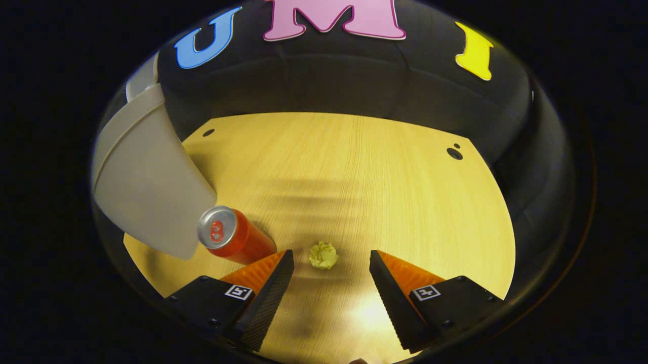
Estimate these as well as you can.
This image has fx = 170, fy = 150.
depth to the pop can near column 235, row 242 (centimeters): 12.2
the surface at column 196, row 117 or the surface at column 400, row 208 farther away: surface at column 196, row 117
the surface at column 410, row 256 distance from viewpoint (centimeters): 19.3
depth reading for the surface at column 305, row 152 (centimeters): 34.9
